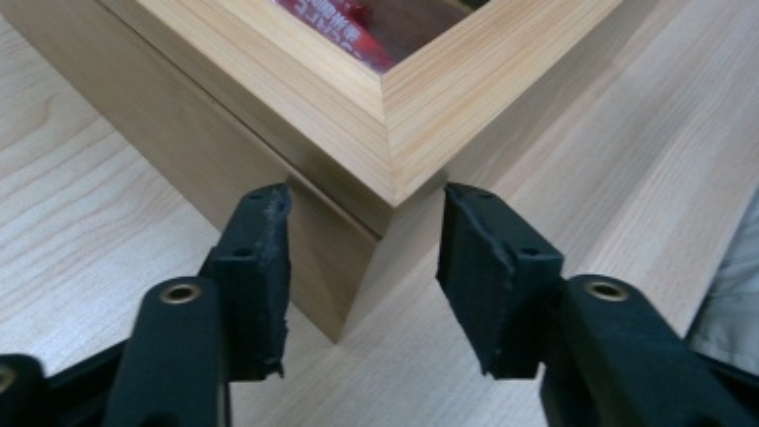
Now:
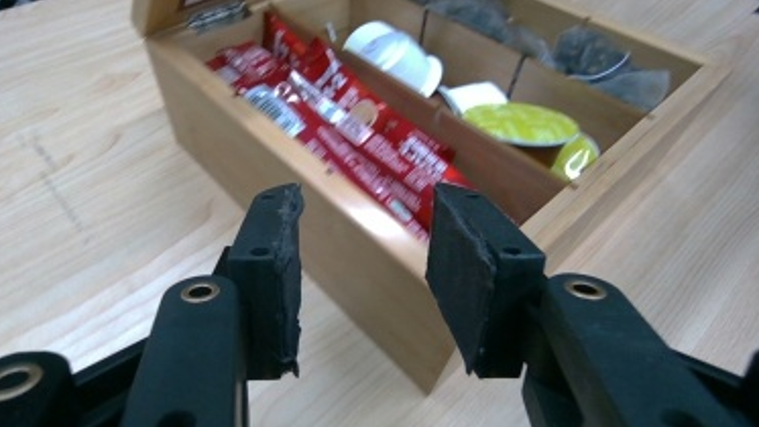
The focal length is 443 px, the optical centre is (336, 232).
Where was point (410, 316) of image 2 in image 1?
[299, 241]
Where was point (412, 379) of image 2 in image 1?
[314, 323]
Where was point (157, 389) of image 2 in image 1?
on the gripper
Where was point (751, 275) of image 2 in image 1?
[710, 182]
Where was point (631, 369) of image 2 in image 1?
on the gripper
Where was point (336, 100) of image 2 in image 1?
out of view
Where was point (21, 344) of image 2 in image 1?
out of view
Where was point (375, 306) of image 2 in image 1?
hidden
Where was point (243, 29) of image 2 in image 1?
out of view
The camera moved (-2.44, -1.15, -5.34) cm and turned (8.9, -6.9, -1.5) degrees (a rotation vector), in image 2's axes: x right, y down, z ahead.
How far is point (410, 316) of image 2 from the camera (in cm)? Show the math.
Same point in image 1: (299, 241)
Lens distortion: small
Corrected for the turn = (299, 241) rotated by (-8.9, 6.9, 1.5) degrees = (351, 310)
Disparity in x = 351 - 410 = -59 px
Pixels from centre = 351 - 336 = 15 px
Depth = (focal length * move right - pixels from centre * move ahead) / disparity = (443 * (-2.44) - 15 * (-5.34)) / (-59) = (-1080.92 - (-80.1)) / (-59) = -1000.82 / (-59) = 17.0 cm
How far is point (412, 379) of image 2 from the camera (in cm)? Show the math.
Same point in image 1: (314, 323)
Lens distortion: small
Corrected for the turn = (314, 323) rotated by (-8.9, 6.9, 1.5) degrees = (364, 398)
Disparity in x = 364 - 412 = -48 px
Pixels from centre = 364 - 336 = 28 px
Depth = (focal length * move right - pixels from centre * move ahead) / disparity = (443 * (-2.44) - 28 * (-5.34)) / (-48) = (-1080.92 - (-149.52)) / (-48) = -931.4 / (-48) = 19.4 cm
